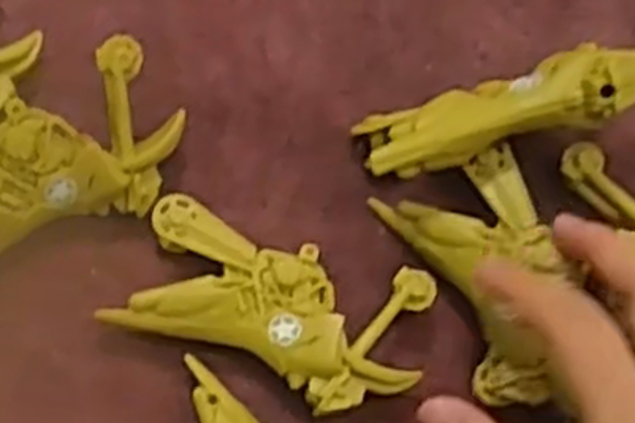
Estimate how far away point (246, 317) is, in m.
0.349
